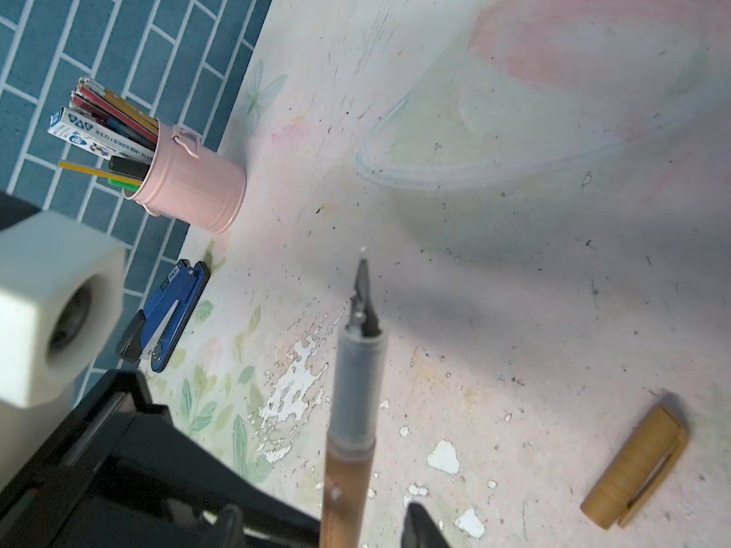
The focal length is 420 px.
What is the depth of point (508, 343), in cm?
24.8
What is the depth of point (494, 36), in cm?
30.9
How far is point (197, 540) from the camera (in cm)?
11.0
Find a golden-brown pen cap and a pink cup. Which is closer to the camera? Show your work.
Golden-brown pen cap: pixel (648, 457), depth ≈ 18.4 cm
Pink cup: pixel (191, 187), depth ≈ 47.6 cm
Comparison: 18.4 < 47.6
Closer to the camera: golden-brown pen cap
